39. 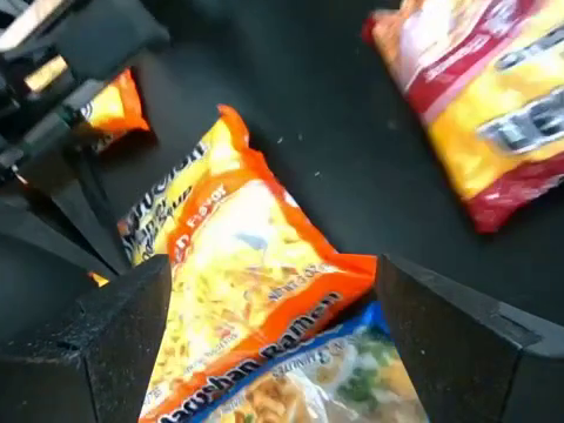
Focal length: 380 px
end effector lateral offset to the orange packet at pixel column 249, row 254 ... 0.010 m to the left
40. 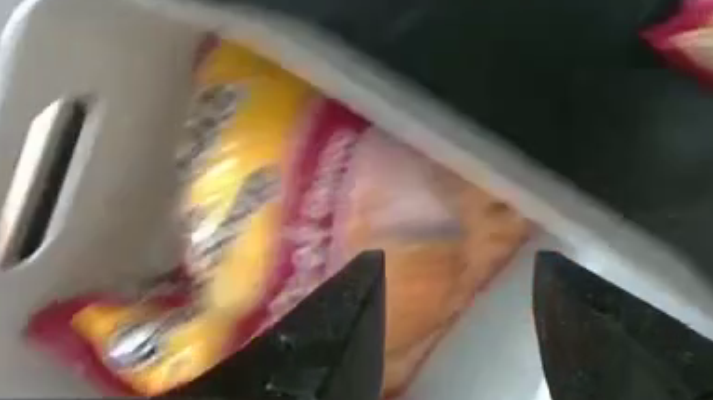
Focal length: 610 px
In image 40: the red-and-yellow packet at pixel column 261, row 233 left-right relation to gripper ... Left
